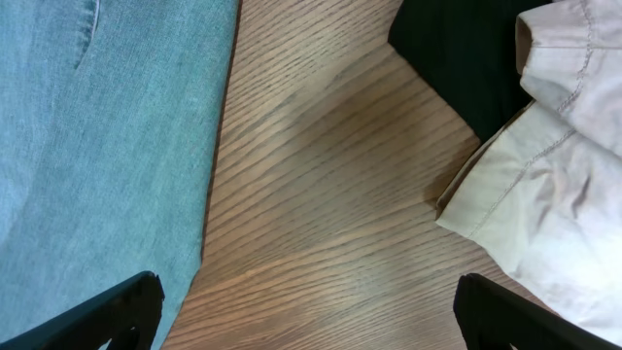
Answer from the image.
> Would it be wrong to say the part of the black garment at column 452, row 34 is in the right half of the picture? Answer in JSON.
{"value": "no"}
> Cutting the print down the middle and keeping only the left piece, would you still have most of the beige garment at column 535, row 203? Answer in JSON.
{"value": "no"}
